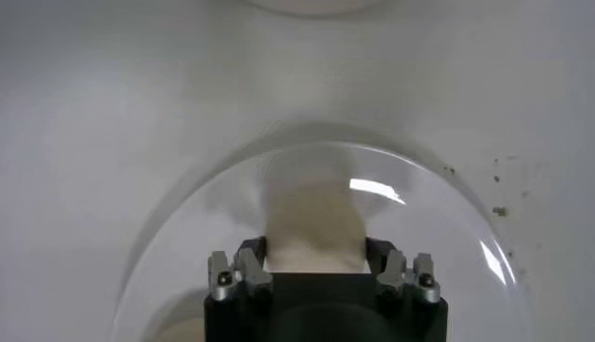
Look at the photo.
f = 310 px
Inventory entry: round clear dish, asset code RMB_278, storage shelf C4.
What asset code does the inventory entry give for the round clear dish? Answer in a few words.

RMB_278

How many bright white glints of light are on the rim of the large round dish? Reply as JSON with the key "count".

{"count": 2}

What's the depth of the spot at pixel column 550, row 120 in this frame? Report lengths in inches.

Roughly 11.9 inches

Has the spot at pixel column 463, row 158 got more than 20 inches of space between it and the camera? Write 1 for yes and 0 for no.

0

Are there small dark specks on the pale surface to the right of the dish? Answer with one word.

Yes

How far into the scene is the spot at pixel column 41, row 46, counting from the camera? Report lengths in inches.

Roughly 10.2 inches

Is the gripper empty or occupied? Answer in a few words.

occupied

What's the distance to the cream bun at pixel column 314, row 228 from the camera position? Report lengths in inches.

Roughly 9.9 inches

